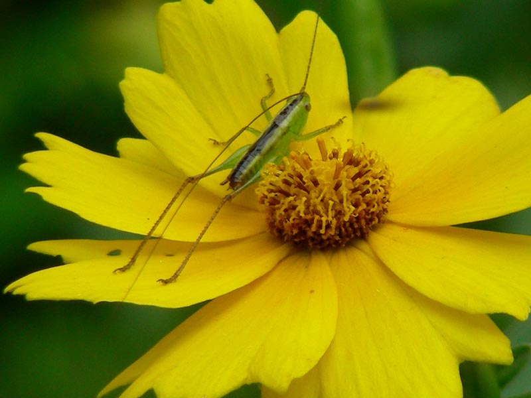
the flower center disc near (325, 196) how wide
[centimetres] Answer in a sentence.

In reality, the flower center disc near (325, 196) is 1.2 centimetres wide.

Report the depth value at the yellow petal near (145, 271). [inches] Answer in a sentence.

In camera coordinates, the yellow petal near (145, 271) has a depth of 4.2 inches.

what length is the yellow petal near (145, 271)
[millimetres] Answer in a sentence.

Based on the photo, the length of the yellow petal near (145, 271) is estimated at 25 millimetres.

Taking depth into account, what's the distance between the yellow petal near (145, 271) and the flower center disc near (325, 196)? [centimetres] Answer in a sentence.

The yellow petal near (145, 271) and the flower center disc near (325, 196) are 1.9 centimetres apart.

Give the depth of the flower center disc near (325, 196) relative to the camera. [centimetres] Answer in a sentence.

The distance between the lens and the flower center disc near (325, 196) is 11.2 centimetres.

